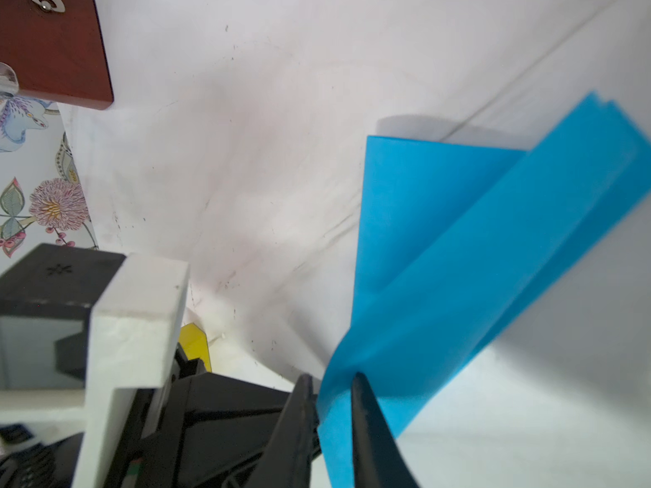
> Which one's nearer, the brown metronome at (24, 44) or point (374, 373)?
point (374, 373)
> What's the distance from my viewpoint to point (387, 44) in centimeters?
9.0 cm
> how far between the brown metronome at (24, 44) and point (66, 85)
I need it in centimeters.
3.5 cm
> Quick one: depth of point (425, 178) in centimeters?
9.3 cm
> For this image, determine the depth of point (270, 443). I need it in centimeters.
6.8 cm
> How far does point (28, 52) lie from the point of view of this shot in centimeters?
23.2 cm
